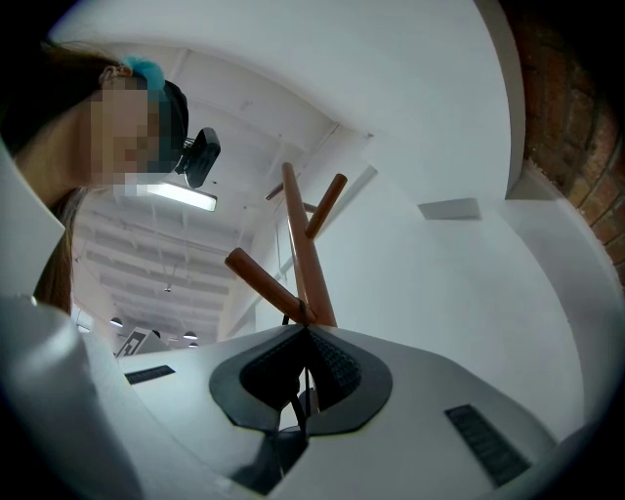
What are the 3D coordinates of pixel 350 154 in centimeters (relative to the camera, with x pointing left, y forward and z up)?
(-30.2, 104.7, 75.7)

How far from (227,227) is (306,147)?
191.0 centimetres

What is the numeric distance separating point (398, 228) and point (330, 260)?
0.50m

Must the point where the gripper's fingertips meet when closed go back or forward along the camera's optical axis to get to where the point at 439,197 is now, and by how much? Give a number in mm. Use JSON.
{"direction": "forward", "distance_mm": 306}

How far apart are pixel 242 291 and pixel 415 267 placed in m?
2.96

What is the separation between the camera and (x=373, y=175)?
0.88m

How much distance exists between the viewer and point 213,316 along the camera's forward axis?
4278 millimetres

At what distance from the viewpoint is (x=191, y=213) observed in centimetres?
204.7

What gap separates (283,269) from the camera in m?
1.51

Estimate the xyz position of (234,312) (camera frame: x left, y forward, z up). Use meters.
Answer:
(1.767, 2.984, -1.439)

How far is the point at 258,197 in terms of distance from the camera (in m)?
2.08

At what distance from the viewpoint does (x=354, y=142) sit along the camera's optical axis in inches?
41.04

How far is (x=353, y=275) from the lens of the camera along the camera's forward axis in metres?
0.82

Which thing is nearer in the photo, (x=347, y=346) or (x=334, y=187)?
(x=347, y=346)

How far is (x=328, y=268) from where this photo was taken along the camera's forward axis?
101.2 cm

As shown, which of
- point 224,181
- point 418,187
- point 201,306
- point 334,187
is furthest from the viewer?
point 201,306

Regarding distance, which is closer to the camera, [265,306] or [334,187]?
[334,187]

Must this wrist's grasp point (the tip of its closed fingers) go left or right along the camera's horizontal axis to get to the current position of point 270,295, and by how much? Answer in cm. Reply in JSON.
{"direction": "left", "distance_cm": 2.8}

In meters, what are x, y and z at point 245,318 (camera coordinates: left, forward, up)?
(1.279, 2.527, -1.340)

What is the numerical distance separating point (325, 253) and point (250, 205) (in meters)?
1.70

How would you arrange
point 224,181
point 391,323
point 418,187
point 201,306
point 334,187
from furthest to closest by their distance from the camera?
point 201,306
point 224,181
point 391,323
point 418,187
point 334,187

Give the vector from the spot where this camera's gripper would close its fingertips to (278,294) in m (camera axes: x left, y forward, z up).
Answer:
(0.021, 0.011, 0.015)

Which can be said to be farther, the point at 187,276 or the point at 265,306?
the point at 187,276

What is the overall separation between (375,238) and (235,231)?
256.4cm

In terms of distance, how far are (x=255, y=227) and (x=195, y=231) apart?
117.2 cm

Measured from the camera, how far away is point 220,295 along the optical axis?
12.440ft

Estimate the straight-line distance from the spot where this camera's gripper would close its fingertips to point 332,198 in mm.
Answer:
123
